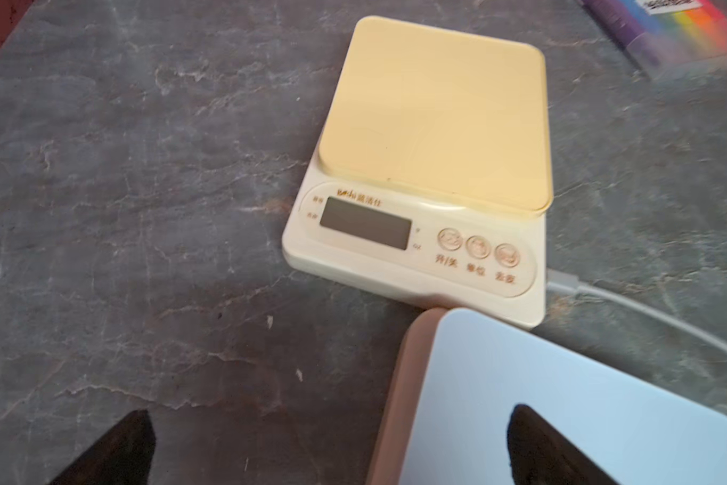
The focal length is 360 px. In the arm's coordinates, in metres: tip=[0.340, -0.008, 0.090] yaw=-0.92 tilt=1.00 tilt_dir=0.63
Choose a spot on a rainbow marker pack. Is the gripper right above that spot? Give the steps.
Rainbow marker pack: at (662, 16)
Going straight down, the gripper lands at: (324, 433)
Gap right in the picture ≈ 0.269 m
Gap up in the picture ≈ 0.274 m
Picture right, in the arm's axes = (cos(yaw), sin(yaw)) = (cos(-0.92), sin(-0.92)) = (0.606, -0.796)
Picture up, in the arm's axes = (-sin(yaw), cos(yaw)) = (0.796, 0.606)
Move = gap right · picture right + gap up · picture up = 0.269 · (0.606, -0.796) + 0.274 · (0.796, 0.606) = (0.381, -0.048) m
New position = tip + move = (0.340, -0.008) + (0.381, -0.048) = (0.721, -0.056) m
Length of the move = √(0.381² + (-0.048)²) = 0.384 m
Lined up (within 0.02 m)? 0.384 ≥ 0.02, so no
